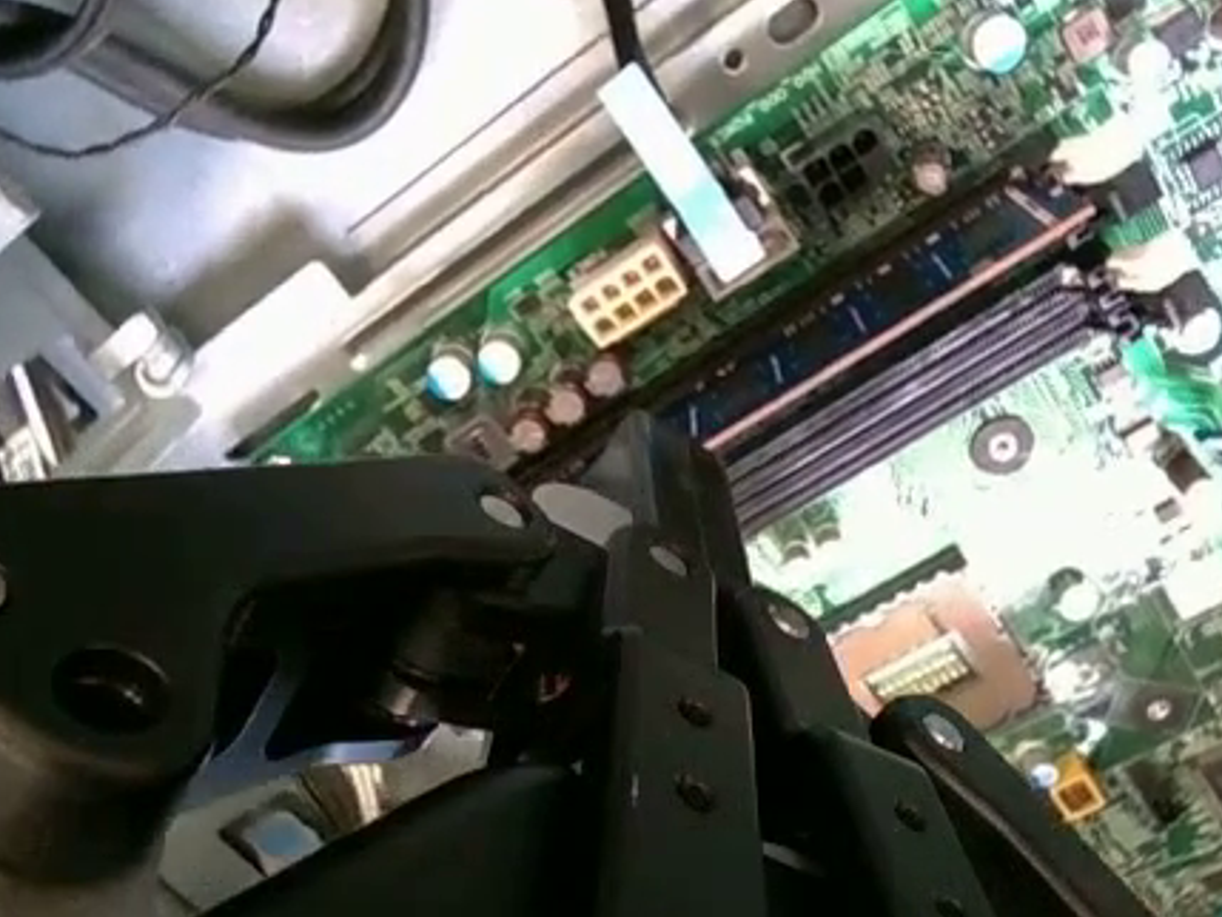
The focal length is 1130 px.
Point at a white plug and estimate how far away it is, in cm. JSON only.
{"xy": [630, 289], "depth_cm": 19.0}
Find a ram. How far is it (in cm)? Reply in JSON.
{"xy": [921, 289], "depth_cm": 17.4}
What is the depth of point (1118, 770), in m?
0.250
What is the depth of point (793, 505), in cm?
21.5
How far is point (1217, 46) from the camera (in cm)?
18.0
